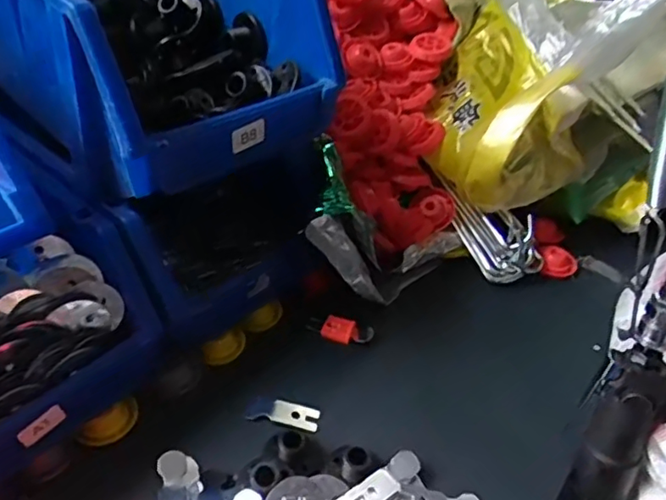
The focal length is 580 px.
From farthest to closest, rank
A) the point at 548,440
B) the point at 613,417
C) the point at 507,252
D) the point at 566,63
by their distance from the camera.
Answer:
the point at 507,252, the point at 566,63, the point at 548,440, the point at 613,417

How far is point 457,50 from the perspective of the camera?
66.9cm

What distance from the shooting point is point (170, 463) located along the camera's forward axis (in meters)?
0.426

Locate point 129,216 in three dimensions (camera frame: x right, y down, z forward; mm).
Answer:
(-148, -24, 423)

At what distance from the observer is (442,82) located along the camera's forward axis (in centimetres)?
71.1

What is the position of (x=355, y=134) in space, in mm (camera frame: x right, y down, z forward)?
(24, -123, 621)

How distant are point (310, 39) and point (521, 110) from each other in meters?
0.220

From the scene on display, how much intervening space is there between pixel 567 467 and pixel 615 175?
360 mm

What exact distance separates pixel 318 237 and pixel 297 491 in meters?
0.206

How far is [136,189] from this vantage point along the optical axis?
38.7 cm

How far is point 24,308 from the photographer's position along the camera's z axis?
0.397 m

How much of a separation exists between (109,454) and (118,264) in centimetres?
14.6

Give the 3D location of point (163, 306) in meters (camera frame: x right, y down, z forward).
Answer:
(-0.126, 0.042, 0.435)

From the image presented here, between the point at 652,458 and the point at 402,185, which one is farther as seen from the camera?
the point at 402,185

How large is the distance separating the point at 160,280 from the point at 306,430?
0.165 meters

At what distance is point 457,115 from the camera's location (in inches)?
24.25

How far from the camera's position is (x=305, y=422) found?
1.549 feet

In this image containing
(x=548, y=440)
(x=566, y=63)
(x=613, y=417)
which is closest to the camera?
(x=613, y=417)

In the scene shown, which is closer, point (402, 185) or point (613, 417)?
point (613, 417)

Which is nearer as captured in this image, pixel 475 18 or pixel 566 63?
pixel 566 63

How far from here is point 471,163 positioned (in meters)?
0.590

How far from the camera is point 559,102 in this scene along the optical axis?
24.45 inches

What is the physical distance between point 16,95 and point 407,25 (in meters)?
0.434
